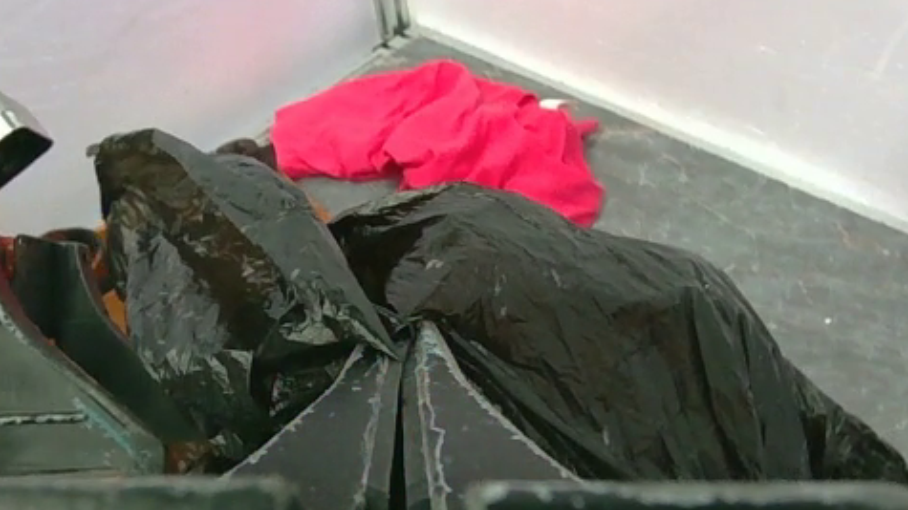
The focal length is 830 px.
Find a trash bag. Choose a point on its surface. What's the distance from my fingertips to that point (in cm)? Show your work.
Where the fingertips would meet: at (401, 334), depth ≈ 15.0 cm
Trash bag: at (249, 310), depth ≈ 14.8 cm
Forward = object depth - fingertip depth = 14.8 - 15.0 = -0.2 cm
Right of the fingertips ≈ -2.7 cm
Down from the fingertips ≈ -0.4 cm
Straight-line distance = √(forward² + right² + down²) = √((-0.2)² + (-2.7)² + (-0.4)²) = 2.7 cm
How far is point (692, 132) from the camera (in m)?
0.788
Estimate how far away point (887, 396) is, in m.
0.569
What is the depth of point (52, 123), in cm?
79.4
